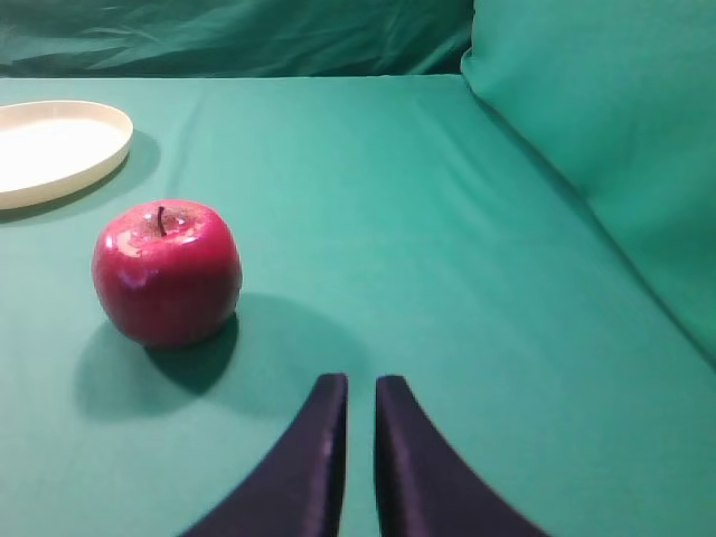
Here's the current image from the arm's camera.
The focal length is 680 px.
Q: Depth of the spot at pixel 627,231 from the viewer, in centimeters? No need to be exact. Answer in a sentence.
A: The spot at pixel 627,231 lies at roughly 41 centimeters from the camera.
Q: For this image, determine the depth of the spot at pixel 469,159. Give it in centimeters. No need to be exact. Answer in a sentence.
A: The spot at pixel 469,159 appears at a camera distance of 53 centimeters.
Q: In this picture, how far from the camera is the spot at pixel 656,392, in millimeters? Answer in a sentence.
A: The camera is separated from the spot at pixel 656,392 by 333 millimeters.
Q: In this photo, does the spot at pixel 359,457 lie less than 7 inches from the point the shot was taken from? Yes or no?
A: no
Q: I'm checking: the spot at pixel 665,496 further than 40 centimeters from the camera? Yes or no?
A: no
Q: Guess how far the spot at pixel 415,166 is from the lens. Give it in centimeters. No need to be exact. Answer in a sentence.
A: Relative to the camera, the spot at pixel 415,166 sits at a depth of 52 centimeters.
